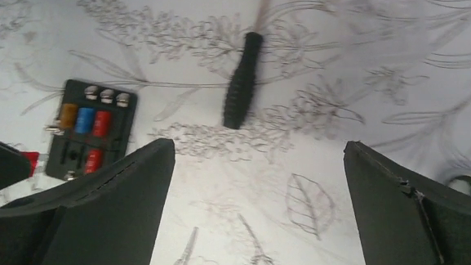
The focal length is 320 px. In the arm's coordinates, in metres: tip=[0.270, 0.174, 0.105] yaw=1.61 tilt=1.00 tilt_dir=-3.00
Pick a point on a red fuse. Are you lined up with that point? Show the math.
Red fuse: at (102, 119)
Spot straight below the gripper: (278, 146)
Gap right in the picture ≈ -0.133 m
Gap up in the picture ≈ 0.022 m
Picture right, in the arm's axes = (cos(yaw), sin(yaw)) = (cos(1.61), sin(1.61)) = (-0.039, 0.999)
Picture up, in the arm's axes = (-sin(yaw), cos(yaw)) = (-0.999, -0.039)
Move = gap right · picture right + gap up · picture up = -0.133 · (-0.039, 0.999) + 0.022 · (-0.999, -0.039) = (-0.017, -0.134) m
Target = tip + move = (0.270, 0.174) + (-0.017, -0.134) = (0.253, 0.040) m
Distance to move = √((-0.017)² + (-0.134)²) = 0.135 m
Lined up (within 0.02 m)? 0.135 ≥ 0.02, so no
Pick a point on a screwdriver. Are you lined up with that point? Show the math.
Screwdriver: at (240, 92)
Spot straight below the gripper: (278, 146)
Gap right in the picture ≈ -0.025 m
Gap up in the picture ≈ 0.039 m
Picture right, in the arm's axes = (cos(yaw), sin(yaw)) = (cos(1.61), sin(1.61)) = (-0.039, 0.999)
Picture up, in the arm's axes = (-sin(yaw), cos(yaw)) = (-0.999, -0.039)
Move = gap right · picture right + gap up · picture up = -0.025 · (-0.039, 0.999) + 0.039 · (-0.999, -0.039) = (-0.038, -0.026) m
Target = tip + move = (0.270, 0.174) + (-0.038, -0.026) = (0.232, 0.148) m
Distance to move = √((-0.038)² + (-0.026)²) = 0.046 m
Lined up (within 0.02 m)? 0.046 ≥ 0.02, so no
